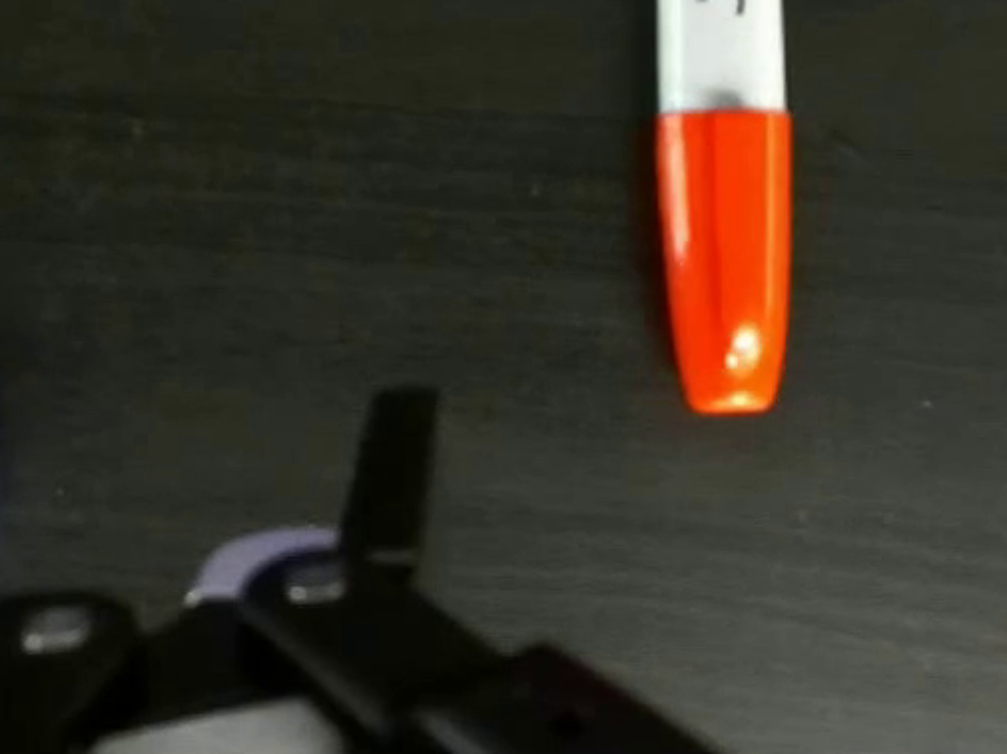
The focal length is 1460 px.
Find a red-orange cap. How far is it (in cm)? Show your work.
Position in the image: (726, 146)
Endpoints: (723, 110), (723, 411)
Size in the image = 411 - 110 = 301 px
True size ≈ 5.2 cm
Depth = focal length * true size / size in the image = 1460 * 5.2 / 301 = 25.2 cm
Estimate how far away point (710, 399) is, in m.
0.254
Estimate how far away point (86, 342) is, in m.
0.253
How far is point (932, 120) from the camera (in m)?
0.264
